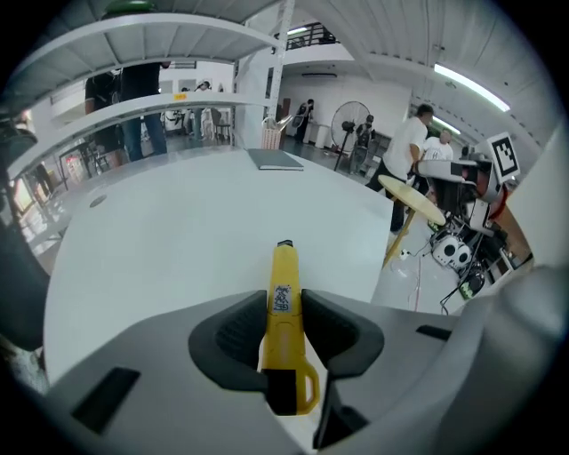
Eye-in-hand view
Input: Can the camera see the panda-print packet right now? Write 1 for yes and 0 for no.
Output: 0
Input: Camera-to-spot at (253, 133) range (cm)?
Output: Around 105.9 centimeters.
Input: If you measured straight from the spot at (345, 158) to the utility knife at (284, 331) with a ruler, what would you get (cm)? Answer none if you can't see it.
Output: Around 472.7 centimeters.
